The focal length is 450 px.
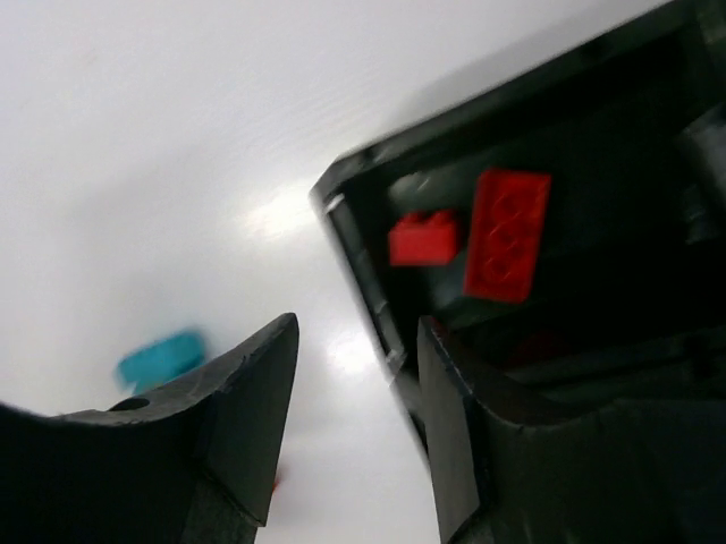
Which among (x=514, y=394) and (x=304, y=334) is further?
(x=304, y=334)

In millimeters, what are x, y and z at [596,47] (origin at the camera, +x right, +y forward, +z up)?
(76, 149, 75)

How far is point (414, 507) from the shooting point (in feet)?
1.04

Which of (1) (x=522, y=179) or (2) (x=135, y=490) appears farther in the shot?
(1) (x=522, y=179)

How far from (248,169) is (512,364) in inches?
8.18

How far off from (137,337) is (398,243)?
25.8 cm

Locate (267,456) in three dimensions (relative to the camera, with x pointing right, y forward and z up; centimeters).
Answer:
(-2.6, 11.1, -4.7)

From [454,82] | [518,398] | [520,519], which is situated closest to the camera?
[520,519]

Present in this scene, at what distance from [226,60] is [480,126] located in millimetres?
192

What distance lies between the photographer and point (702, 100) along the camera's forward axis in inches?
5.69

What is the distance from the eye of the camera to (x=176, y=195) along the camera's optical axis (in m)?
0.33

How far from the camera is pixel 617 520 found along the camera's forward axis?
0.114 feet

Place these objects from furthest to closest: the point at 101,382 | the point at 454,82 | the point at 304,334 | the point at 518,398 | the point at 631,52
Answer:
the point at 101,382
the point at 304,334
the point at 454,82
the point at 631,52
the point at 518,398

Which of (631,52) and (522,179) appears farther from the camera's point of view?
(522,179)

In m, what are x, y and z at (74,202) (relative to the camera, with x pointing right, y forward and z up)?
(-0.244, 0.362, 0.056)

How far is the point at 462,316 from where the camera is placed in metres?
0.27

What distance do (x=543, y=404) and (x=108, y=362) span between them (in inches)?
16.32

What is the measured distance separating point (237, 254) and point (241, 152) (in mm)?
71

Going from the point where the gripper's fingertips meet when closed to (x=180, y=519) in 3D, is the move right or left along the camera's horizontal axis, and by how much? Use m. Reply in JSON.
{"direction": "left", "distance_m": 0.024}

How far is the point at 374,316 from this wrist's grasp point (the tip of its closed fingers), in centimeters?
9.8

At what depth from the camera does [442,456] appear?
0.314ft

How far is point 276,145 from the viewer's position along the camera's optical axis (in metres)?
0.29

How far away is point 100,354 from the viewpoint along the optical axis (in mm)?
393

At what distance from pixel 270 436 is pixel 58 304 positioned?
1.254 ft

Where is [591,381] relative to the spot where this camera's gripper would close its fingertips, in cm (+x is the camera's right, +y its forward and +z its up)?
(9.1, 2.4, -2.5)

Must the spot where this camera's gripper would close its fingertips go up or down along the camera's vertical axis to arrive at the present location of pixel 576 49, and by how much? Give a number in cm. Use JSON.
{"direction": "up", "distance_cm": 9.4}

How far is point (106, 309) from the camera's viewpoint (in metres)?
0.38
